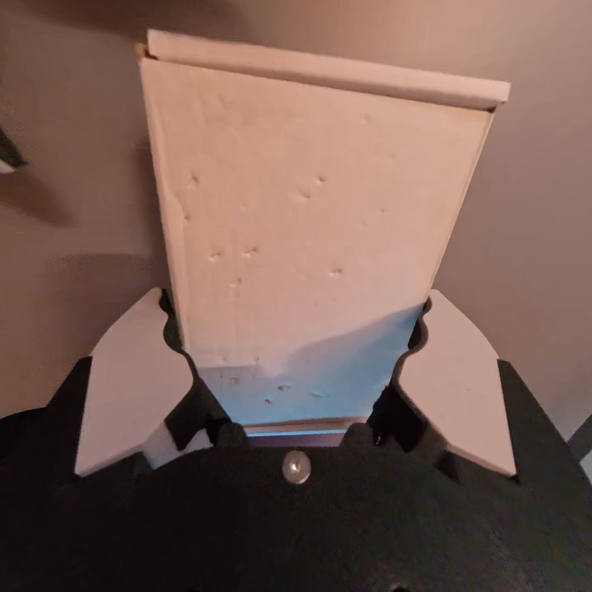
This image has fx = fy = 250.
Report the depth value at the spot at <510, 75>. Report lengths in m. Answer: It's roughly 0.118 m from the lens.
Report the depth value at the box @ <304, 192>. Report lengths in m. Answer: It's roughly 0.082 m from the lens.
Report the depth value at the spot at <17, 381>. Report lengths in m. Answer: It's roughly 0.163 m from the lens.
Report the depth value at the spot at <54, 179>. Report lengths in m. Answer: It's roughly 0.117 m from the lens.
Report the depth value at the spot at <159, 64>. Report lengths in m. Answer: It's roughly 0.063 m from the lens.
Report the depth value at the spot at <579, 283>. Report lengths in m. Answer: It's roughly 0.179 m from the lens.
